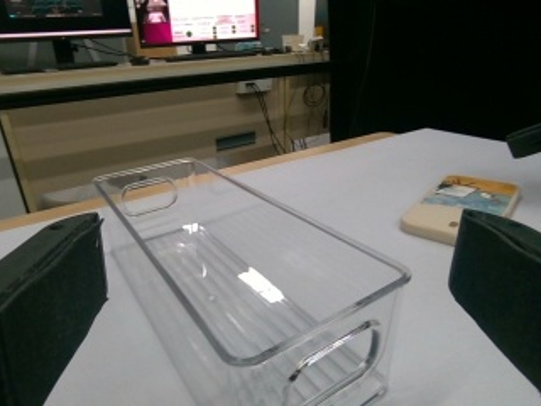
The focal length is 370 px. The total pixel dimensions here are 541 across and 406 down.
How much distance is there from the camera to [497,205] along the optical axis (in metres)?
0.390

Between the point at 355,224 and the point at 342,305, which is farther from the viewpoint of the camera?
the point at 355,224

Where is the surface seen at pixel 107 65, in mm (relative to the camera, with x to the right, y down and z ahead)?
(-702, -593, 1516)

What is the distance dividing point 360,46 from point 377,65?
0.345 ft

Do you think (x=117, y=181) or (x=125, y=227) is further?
(x=117, y=181)

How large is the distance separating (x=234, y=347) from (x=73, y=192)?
1.474 m

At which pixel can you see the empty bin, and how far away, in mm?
[244,261], 319 mm

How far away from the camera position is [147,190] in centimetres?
33.1

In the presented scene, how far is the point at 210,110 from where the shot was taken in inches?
63.59

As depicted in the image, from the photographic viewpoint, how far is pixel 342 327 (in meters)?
0.156

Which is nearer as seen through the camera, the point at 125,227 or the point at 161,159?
the point at 125,227

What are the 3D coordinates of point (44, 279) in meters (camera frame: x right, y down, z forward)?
(-0.041, 0.014, 0.063)

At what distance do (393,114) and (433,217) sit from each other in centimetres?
144.9

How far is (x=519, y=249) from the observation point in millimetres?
69

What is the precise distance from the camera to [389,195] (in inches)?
17.84

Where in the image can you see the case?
(464, 203)

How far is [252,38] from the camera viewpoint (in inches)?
75.73

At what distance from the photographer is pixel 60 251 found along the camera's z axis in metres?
0.070

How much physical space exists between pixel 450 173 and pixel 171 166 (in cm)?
38.0
